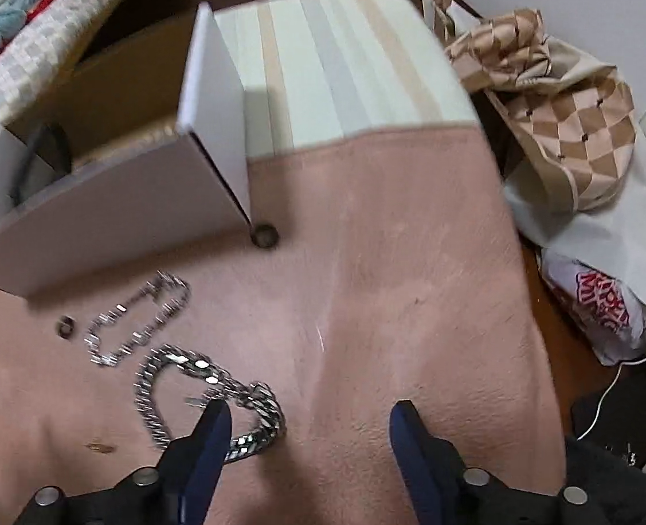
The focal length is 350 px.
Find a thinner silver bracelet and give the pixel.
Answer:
(141,324)

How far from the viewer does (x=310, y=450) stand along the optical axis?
12.6 cm

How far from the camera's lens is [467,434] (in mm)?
120

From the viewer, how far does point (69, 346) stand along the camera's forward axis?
0.160 metres

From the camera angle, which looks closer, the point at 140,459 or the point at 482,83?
the point at 140,459

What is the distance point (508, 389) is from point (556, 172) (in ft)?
1.356

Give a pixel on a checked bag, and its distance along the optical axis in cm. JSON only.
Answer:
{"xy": [571, 117], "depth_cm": 45.0}

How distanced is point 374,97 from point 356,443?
7.32 inches

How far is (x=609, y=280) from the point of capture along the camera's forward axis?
378 mm

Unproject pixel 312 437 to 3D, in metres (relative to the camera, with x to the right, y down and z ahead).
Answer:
(-0.004, 0.069, 0.128)

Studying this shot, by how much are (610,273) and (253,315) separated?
504mm

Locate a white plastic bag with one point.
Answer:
(617, 295)

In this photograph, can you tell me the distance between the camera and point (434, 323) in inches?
5.53

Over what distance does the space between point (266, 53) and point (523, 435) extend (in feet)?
0.938

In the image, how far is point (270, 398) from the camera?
0.136 metres

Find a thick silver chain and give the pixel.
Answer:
[243,396]

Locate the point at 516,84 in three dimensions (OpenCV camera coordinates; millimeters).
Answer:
(323, -315, 481)

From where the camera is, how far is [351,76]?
207 millimetres

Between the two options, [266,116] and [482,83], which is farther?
[482,83]

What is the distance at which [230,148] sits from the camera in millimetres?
155

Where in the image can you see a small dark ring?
[66, 326]
